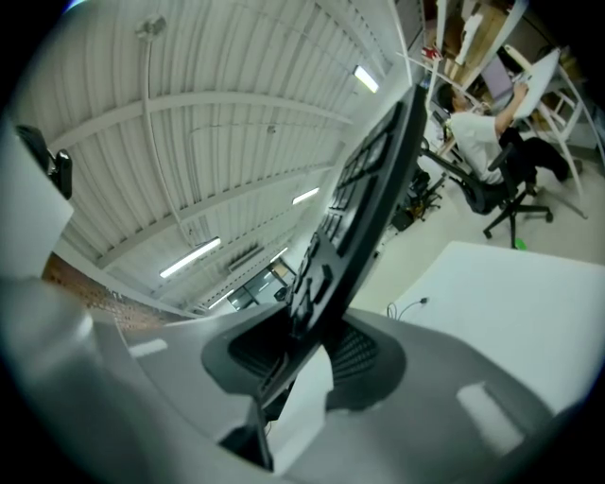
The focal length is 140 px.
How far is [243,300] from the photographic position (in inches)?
171.69

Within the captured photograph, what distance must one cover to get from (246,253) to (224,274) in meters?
0.968

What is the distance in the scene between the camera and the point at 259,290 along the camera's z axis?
4.621m

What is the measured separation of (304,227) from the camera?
606.6 cm

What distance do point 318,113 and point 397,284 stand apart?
9.850 feet

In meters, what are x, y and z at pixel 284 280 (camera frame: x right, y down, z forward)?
(-0.747, 1.522, 4.876)

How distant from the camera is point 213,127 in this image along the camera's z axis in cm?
123.6

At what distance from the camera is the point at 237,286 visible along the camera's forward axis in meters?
4.330

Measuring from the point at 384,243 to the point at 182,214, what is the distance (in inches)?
160.57

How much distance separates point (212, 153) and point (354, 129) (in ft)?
11.478

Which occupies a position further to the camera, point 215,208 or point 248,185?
point 248,185

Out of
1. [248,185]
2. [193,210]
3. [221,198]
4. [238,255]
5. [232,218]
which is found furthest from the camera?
[238,255]

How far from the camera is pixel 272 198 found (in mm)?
3490

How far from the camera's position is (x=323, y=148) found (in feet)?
11.285

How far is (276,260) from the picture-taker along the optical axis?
16.900ft

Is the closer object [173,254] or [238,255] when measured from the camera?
[173,254]

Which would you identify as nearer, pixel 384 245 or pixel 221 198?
pixel 221 198

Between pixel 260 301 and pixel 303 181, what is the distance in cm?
408.5

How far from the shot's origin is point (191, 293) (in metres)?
3.291

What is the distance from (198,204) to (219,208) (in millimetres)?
511

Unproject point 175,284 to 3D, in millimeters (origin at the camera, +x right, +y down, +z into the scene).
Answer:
(-2862, 1036, 2418)

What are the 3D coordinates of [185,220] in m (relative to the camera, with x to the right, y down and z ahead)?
(-1.688, -0.232, 1.665)

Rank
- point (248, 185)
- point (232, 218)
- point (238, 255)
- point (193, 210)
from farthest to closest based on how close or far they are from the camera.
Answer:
point (238, 255) > point (232, 218) > point (248, 185) > point (193, 210)
